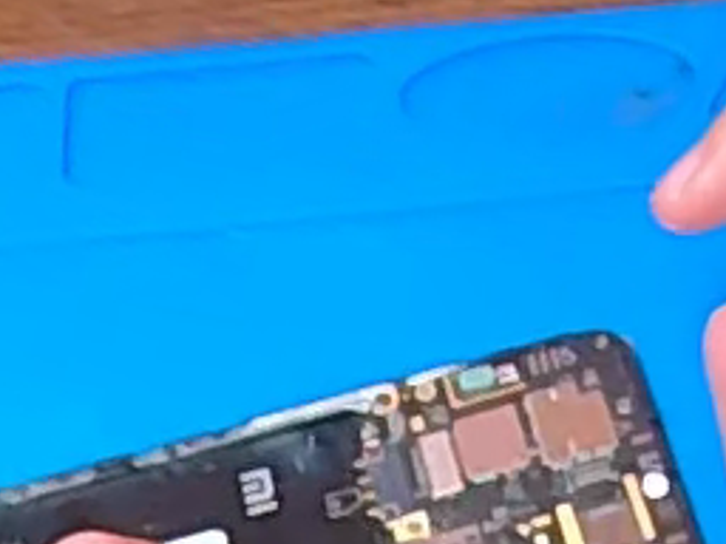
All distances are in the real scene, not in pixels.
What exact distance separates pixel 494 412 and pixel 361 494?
26 millimetres

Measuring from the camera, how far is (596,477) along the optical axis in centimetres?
27.0

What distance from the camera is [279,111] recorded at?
0.319 metres

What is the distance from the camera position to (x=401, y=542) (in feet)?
0.884

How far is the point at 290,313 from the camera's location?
1.013 feet

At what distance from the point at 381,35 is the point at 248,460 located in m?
0.096

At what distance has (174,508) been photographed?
0.279 metres

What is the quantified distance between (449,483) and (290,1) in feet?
0.383

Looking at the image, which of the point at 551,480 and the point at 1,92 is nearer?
the point at 551,480

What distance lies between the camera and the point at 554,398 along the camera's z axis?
0.277m

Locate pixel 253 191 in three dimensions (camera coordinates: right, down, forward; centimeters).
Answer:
(-2.1, -1.5, 31.6)

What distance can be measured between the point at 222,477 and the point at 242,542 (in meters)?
0.012

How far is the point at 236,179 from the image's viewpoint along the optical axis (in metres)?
0.317

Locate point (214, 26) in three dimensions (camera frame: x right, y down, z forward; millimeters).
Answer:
(-30, -50, 337)

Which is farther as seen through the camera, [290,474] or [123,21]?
[123,21]

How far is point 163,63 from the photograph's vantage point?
32.9 cm

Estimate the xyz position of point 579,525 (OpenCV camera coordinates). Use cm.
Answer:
(3.6, 4.2, 26.7)

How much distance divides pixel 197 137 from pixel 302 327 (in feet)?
0.144

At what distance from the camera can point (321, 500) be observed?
0.910 feet

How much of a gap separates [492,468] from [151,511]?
0.058m
